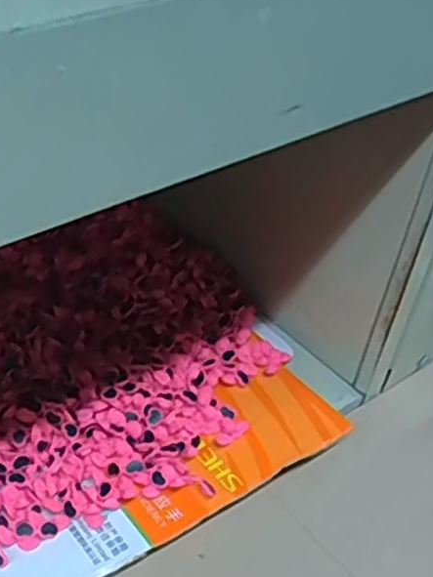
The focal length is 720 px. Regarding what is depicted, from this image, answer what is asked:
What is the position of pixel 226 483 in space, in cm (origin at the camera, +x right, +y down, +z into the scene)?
(0.7, 11.6, 41.6)

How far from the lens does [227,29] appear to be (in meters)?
0.25

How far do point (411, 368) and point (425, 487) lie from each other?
0.330ft

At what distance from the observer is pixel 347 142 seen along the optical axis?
532mm

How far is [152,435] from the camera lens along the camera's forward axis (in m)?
0.43

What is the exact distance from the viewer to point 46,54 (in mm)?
212

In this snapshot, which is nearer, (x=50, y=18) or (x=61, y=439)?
(x=50, y=18)

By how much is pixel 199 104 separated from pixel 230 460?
0.23 m

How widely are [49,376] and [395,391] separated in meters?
0.24

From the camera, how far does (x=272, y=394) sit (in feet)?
1.55

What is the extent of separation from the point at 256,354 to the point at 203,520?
14.0cm

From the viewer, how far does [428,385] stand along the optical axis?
537 mm

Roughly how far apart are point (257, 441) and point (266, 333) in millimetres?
109

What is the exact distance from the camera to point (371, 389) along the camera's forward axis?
0.50 metres

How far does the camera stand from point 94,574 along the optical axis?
1.177 feet

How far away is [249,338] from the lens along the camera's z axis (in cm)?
51.7

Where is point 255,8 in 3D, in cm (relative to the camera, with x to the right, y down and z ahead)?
(1.1, -8.4, 25.3)

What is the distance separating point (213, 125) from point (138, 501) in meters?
0.22

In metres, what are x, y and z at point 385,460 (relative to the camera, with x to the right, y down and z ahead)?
(0.113, 0.115, 0.476)
